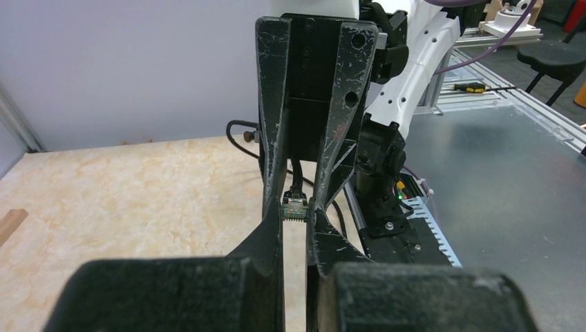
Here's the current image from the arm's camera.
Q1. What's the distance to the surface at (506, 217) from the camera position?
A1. 501 millimetres.

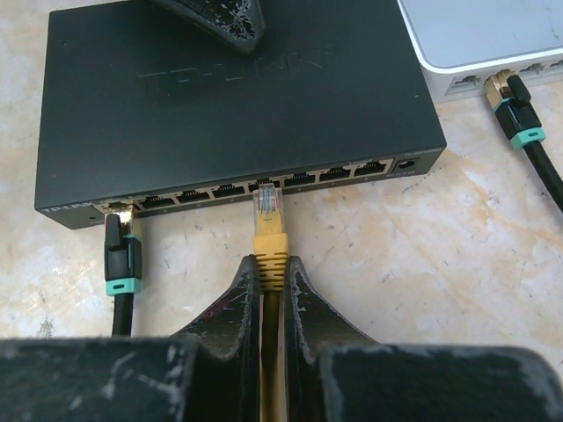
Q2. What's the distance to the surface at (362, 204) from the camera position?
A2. 164 millimetres.

